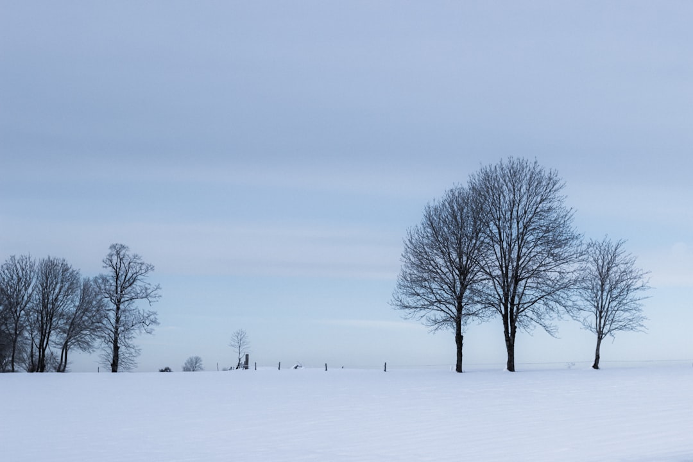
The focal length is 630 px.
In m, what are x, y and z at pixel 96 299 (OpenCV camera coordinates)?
(-27.29, 7.53, 68.75)

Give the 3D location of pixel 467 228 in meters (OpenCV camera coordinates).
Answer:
(9.39, -0.22, 48.88)

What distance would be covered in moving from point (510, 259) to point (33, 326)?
167 ft

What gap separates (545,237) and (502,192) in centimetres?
476

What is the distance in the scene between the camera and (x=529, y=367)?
62.7 meters

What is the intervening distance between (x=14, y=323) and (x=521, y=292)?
5271 cm

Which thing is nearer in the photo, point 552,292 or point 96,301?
point 552,292

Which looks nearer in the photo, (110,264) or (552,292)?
(552,292)

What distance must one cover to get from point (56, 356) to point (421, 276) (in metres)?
49.6

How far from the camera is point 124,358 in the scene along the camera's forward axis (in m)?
69.2

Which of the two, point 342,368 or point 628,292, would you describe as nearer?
point 628,292

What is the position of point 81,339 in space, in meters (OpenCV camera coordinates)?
(-29.08, 11.92, 69.00)

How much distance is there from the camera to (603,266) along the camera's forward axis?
55.0 metres

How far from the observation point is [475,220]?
159 feet

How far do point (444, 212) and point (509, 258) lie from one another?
20.5ft

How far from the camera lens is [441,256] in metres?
48.5

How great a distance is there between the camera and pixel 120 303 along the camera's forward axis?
6091cm

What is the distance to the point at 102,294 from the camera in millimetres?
62000

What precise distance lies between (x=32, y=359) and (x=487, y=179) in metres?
50.1

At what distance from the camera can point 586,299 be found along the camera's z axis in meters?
53.2

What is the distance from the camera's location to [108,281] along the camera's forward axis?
6141 cm
